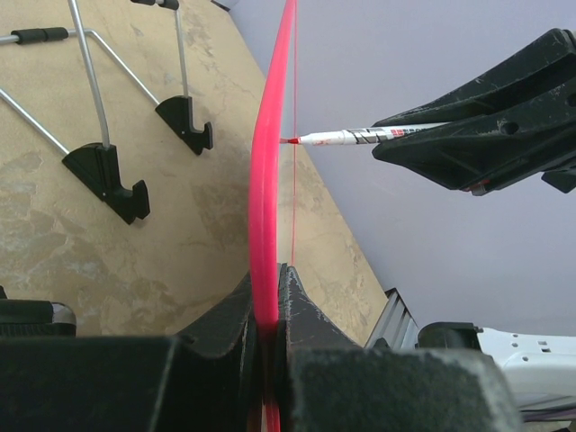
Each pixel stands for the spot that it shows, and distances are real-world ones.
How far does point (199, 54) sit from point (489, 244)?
0.609 meters

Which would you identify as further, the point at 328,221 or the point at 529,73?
the point at 328,221

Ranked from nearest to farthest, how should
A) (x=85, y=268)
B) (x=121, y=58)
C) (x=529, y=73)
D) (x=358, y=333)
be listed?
(x=529, y=73) < (x=85, y=268) < (x=121, y=58) < (x=358, y=333)

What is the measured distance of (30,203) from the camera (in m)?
0.242

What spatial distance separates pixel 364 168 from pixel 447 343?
0.397 m

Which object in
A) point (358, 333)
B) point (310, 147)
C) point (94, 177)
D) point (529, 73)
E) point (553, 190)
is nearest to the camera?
point (529, 73)

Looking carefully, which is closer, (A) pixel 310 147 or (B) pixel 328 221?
(B) pixel 328 221

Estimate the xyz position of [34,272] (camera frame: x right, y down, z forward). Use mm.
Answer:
(-167, 34, 224)

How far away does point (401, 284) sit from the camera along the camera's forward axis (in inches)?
28.88

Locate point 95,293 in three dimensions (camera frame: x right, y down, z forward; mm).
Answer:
(-141, 54, 248)

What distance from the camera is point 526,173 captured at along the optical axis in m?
0.238

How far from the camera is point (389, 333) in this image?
2.021ft

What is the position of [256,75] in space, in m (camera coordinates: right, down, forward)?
(-0.076, -0.295, 0.718)

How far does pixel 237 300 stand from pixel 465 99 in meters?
0.206

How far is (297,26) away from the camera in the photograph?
729 mm

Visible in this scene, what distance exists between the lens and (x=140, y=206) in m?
0.293

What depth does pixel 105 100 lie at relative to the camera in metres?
0.344

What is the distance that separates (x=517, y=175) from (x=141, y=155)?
32.8cm

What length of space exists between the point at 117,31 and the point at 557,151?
18.08 inches

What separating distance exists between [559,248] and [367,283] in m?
0.337

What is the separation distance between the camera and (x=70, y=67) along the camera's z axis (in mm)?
327

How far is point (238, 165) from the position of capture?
0.488m
